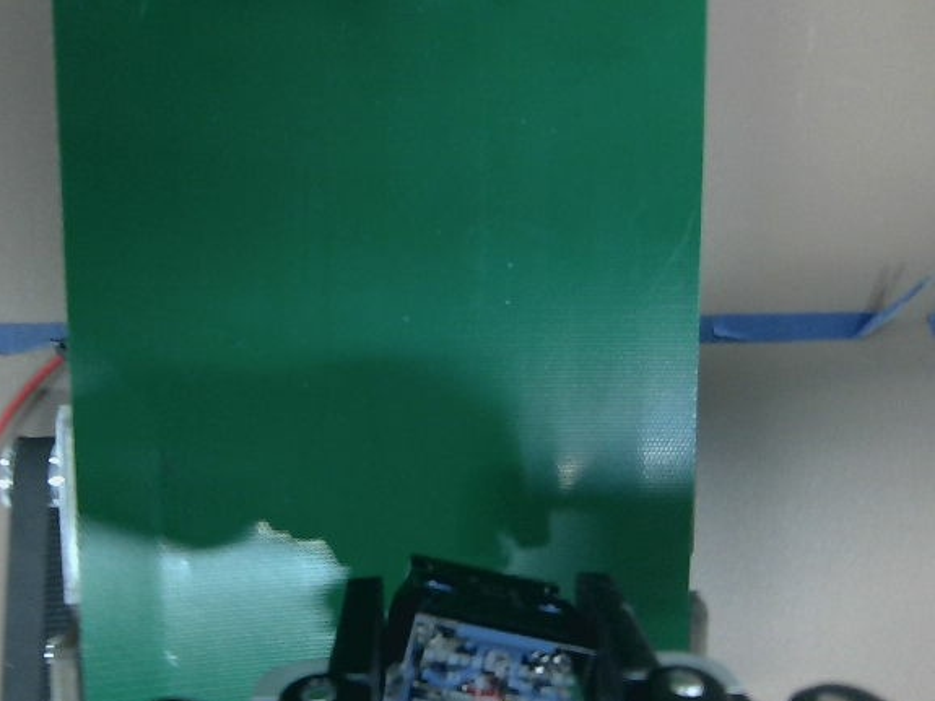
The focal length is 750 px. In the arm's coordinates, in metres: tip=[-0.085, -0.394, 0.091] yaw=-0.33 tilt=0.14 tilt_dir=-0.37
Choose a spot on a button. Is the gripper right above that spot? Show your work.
Button: at (488, 675)
Spot straight below the gripper: (477, 621)
Error right in the image ~ -0.003 m
Error up in the image ~ 0.001 m
Image right, in the arm's axes = (cos(yaw), sin(yaw)) = (cos(-0.33), sin(-0.33)) = (0.946, -0.324)
Image up, in the arm's axes = (-sin(yaw), cos(yaw)) = (0.324, 0.946)
Move = error right * image right + error up * image up = -0.003 * (0.946, -0.324) + 0.001 * (0.324, 0.946) = (-0.003, 0.002) m
New position = tip + move = (-0.085, -0.394) + (-0.003, 0.002) = (-0.088, -0.392) m
Distance to move = sqrt((-0.003)**2 + 0.002**2) = 0.004 m
Lined up (within 0.02 m)? 0.004 < 0.02, so yes
